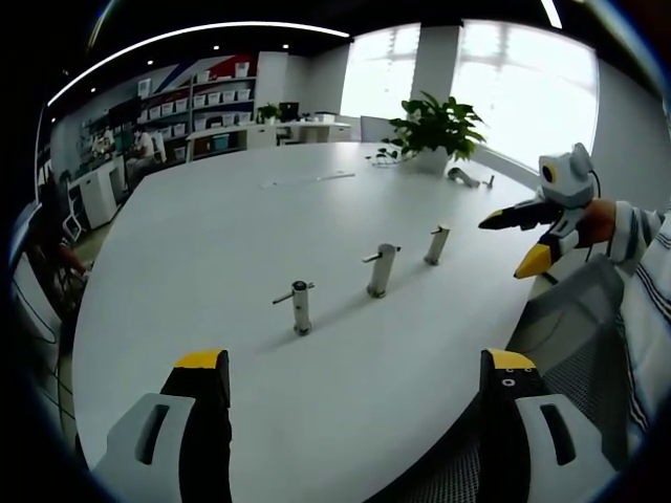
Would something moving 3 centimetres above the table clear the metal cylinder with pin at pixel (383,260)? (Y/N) N
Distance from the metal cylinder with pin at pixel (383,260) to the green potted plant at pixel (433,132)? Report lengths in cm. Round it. 79 centimetres
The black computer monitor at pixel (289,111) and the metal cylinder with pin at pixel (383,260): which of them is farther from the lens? The black computer monitor
